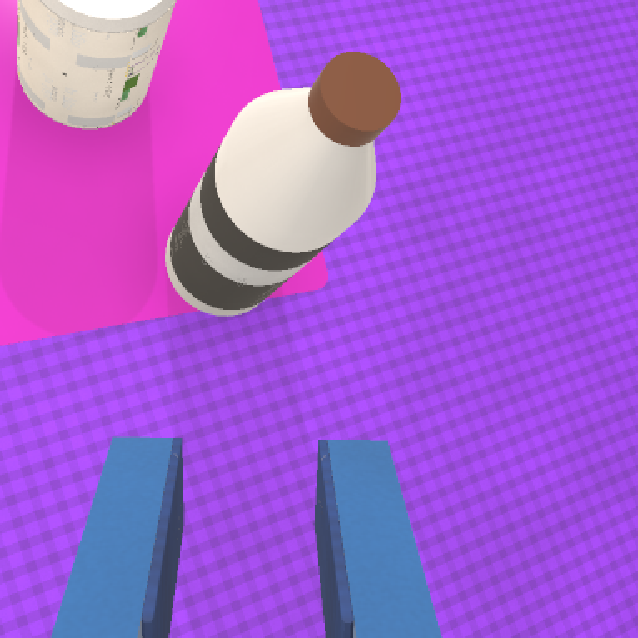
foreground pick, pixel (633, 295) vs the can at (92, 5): can at (92, 5)
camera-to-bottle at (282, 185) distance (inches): 12.6
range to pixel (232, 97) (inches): 19.7
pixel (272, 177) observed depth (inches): 12.6
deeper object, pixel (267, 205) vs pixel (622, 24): pixel (622, 24)
